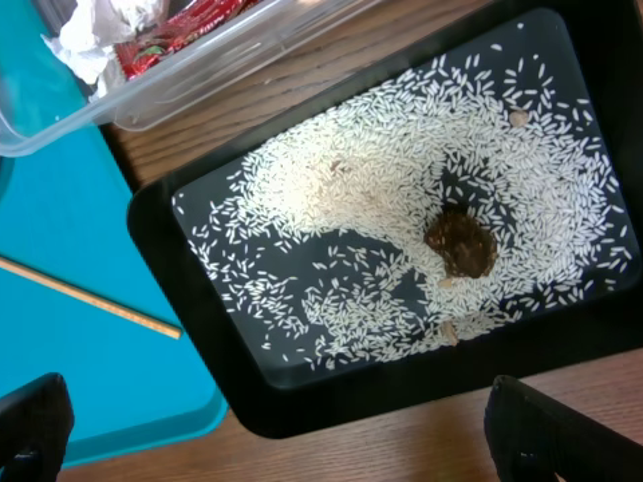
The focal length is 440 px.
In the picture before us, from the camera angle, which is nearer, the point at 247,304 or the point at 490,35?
the point at 490,35

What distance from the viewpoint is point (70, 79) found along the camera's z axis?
0.265 metres

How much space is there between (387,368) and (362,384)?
0.021 m

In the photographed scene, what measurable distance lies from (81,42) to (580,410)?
37.2 centimetres

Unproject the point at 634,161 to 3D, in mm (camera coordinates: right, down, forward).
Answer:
(163, -42, 244)

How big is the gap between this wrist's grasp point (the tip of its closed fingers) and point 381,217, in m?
0.190

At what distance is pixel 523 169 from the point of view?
256 mm

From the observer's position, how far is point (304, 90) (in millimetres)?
257

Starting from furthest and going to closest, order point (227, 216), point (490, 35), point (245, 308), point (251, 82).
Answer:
point (245, 308) > point (227, 216) > point (251, 82) > point (490, 35)

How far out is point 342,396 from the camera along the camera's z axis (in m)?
0.302

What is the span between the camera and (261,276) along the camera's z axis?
11.60 inches

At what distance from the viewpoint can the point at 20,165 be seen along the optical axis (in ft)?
0.960

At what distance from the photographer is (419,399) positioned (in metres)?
0.280

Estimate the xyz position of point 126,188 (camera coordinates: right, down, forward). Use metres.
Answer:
(-0.130, -0.035, 0.277)

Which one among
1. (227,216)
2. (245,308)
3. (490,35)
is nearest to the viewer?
(490,35)

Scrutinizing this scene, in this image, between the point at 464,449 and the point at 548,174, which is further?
the point at 464,449

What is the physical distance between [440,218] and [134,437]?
30.3cm

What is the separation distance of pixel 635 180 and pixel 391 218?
0.128 metres

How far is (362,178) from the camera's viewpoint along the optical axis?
0.266 meters

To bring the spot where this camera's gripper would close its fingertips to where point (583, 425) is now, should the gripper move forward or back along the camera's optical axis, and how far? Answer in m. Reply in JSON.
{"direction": "back", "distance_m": 0.020}

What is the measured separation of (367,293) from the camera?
290mm

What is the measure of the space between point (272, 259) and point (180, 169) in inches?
3.33

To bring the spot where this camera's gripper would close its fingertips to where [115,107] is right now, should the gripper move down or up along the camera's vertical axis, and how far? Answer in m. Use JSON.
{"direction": "up", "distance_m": 0.094}

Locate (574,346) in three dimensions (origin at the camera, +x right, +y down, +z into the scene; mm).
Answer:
(146, 61, 268)

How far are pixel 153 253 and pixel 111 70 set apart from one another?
0.365ft

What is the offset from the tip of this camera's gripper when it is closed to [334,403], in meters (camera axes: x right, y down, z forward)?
(0.018, 0.077, 0.205)
